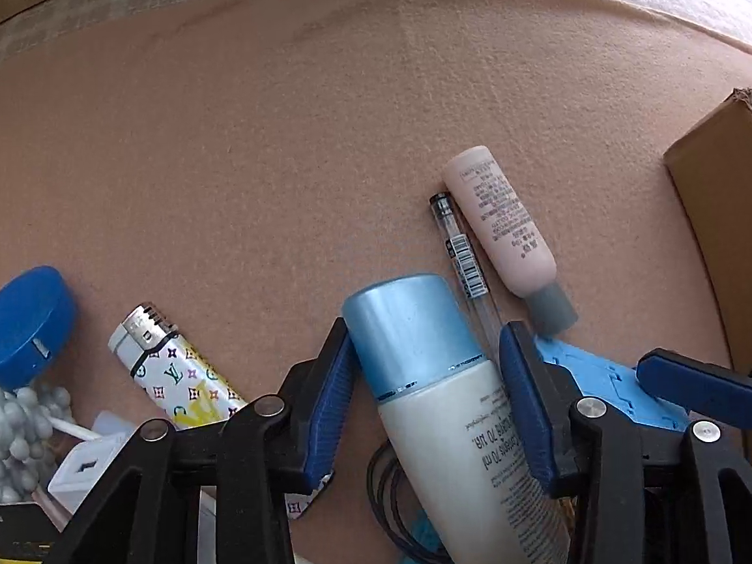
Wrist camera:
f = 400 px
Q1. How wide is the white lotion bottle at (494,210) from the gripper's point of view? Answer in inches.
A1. 0.8 inches

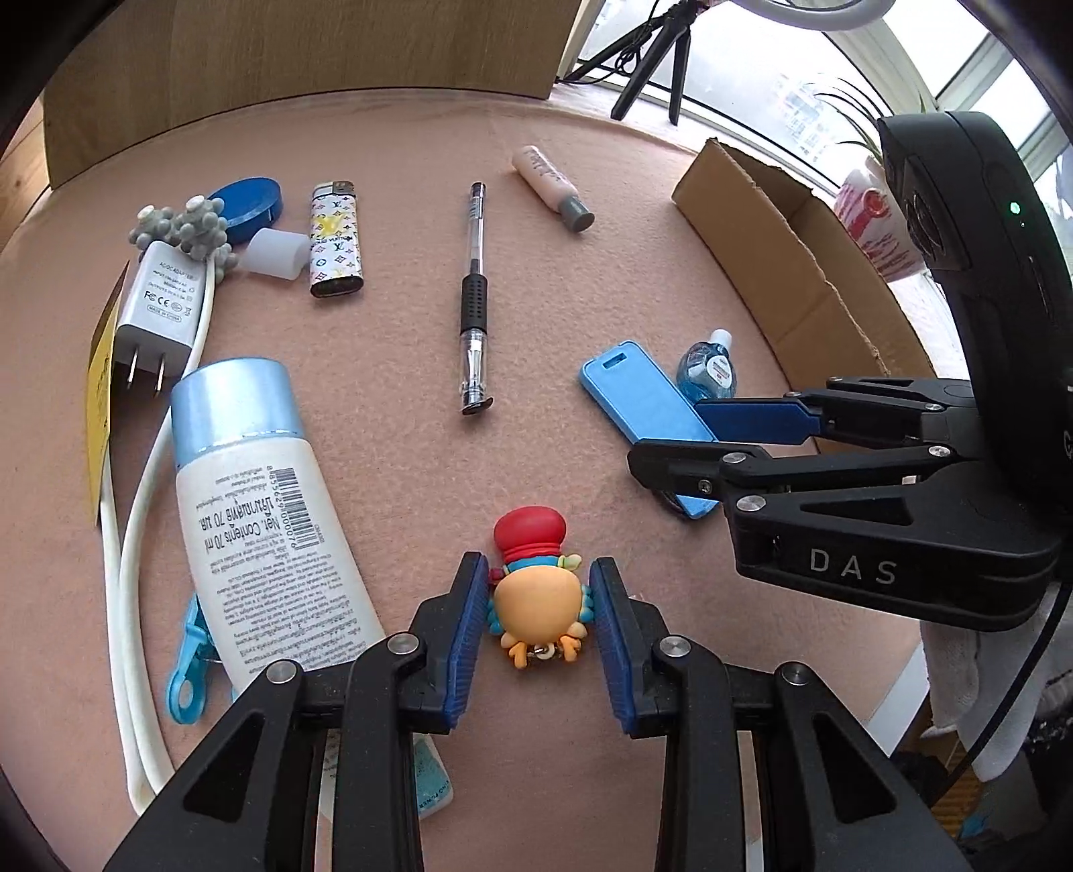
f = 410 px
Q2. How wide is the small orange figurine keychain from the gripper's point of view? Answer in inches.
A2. 1.0 inches

